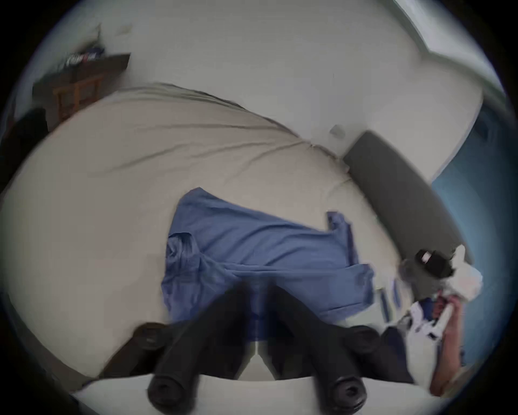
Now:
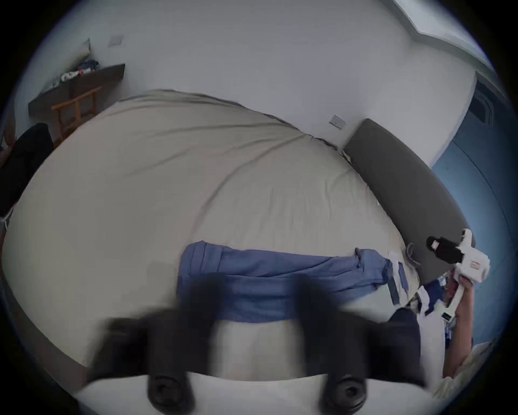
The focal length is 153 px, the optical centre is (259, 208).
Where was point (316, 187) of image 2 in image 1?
[311, 196]
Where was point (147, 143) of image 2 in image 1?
[136, 137]
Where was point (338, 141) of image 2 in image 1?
[337, 151]
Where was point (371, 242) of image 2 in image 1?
[366, 256]
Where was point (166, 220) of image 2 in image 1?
[140, 221]
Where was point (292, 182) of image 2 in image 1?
[286, 189]
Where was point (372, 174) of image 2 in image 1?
[370, 186]
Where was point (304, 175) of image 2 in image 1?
[299, 183]
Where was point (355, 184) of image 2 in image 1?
[352, 196]
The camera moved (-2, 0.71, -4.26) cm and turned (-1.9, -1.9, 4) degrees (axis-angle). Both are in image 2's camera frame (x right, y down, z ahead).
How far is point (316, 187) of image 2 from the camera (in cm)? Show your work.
Same point in image 1: (311, 196)
Lens distortion: small
Corrected for the turn = (311, 196) rotated by (1.9, 1.9, -4) degrees = (316, 187)
Disparity in x = 316 − 316 = 0 px, too small to triangulate
Estimated depth ≈ 63.6 cm
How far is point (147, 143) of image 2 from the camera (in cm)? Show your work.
Same point in image 1: (136, 137)
Lens distortion: too large to triangulate
Estimated depth ≈ 40.2 cm
